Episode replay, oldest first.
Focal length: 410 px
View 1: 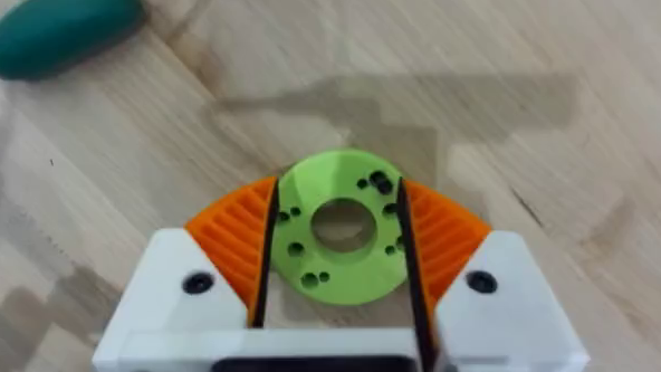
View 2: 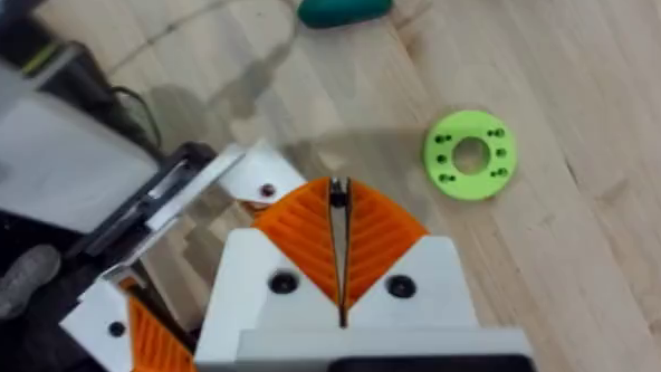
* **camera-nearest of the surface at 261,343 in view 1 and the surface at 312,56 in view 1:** the surface at 261,343 in view 1
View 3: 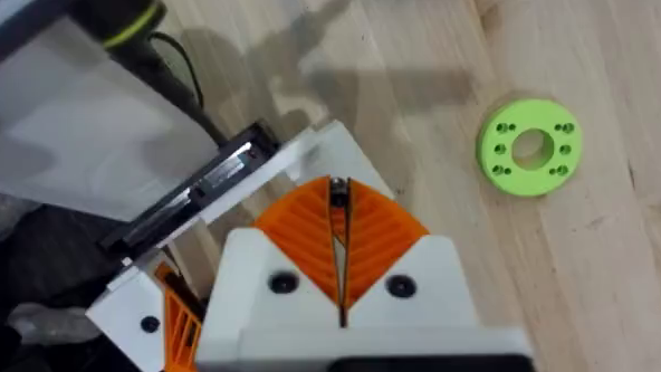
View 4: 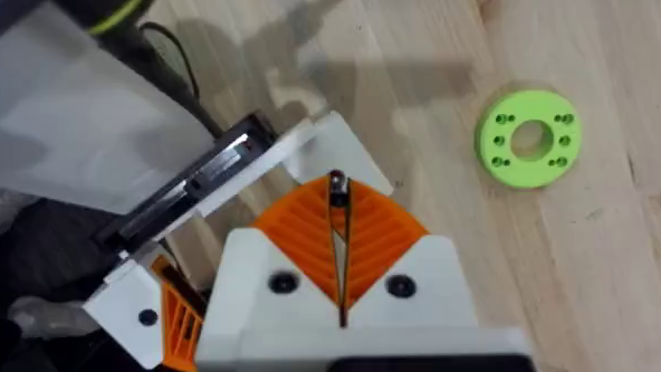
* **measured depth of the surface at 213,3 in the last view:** 14.0in
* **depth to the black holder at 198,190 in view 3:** 7.9in
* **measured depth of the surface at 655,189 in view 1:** 9.1in
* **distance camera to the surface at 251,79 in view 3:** 14.8in
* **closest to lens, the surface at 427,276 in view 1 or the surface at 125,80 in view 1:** the surface at 427,276 in view 1
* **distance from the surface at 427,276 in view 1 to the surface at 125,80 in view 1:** 7.9in
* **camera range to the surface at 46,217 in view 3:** 55.6in
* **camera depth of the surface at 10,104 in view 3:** 4.4in
